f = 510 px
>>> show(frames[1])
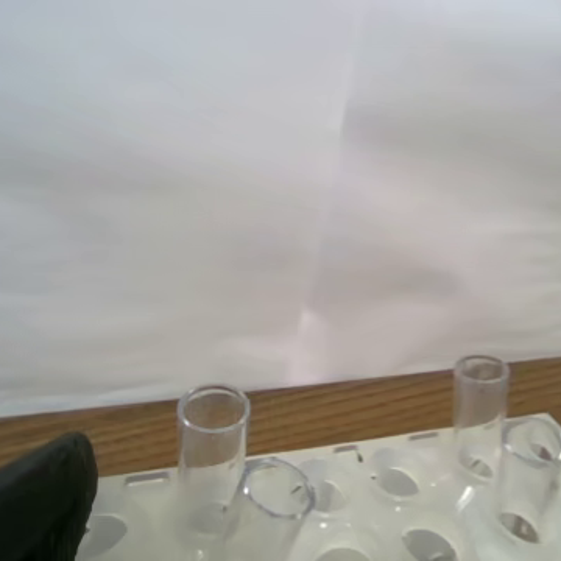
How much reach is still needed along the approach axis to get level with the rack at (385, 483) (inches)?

1.9

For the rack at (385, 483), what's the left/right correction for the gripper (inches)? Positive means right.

0.5

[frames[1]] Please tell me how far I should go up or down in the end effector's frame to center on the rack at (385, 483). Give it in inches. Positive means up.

-2.3

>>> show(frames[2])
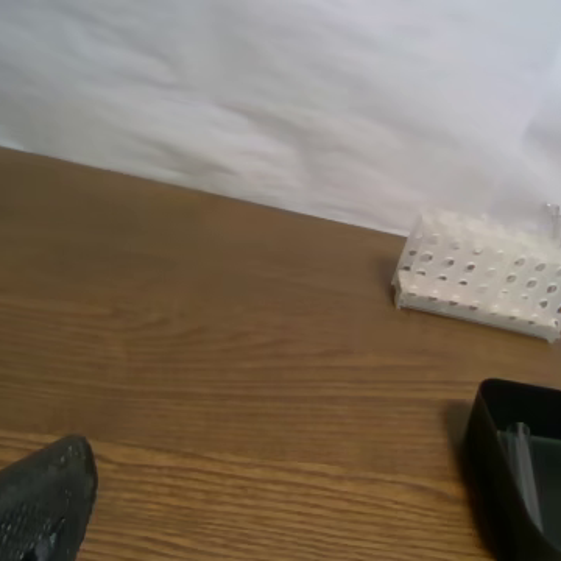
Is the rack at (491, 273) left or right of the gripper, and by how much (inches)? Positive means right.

5.1

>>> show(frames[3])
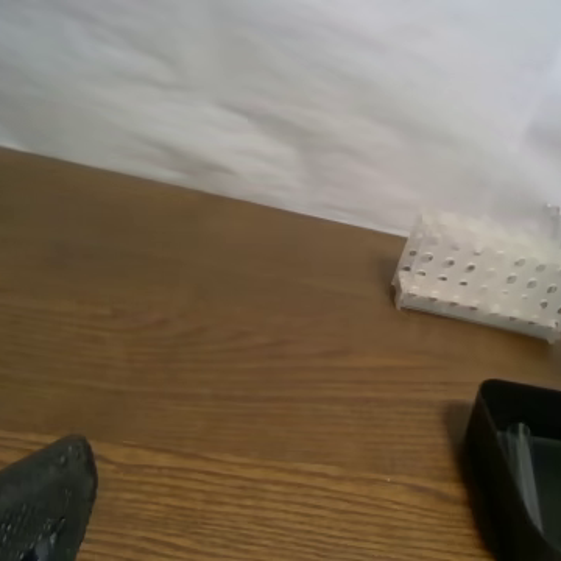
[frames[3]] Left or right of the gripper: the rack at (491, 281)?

right

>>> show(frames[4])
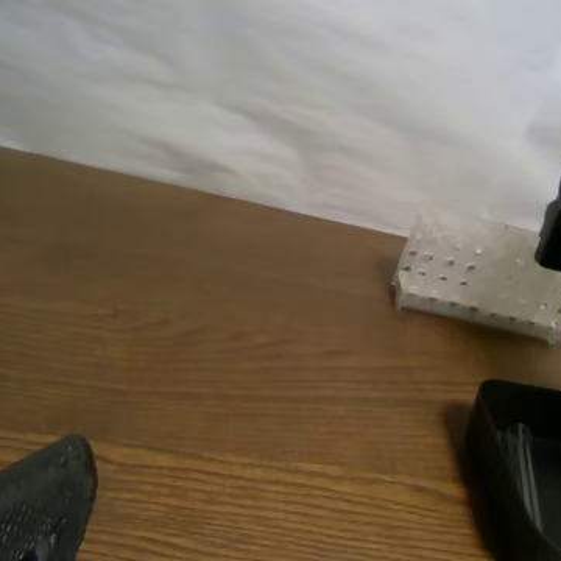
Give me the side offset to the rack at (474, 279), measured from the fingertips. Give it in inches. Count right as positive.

4.4

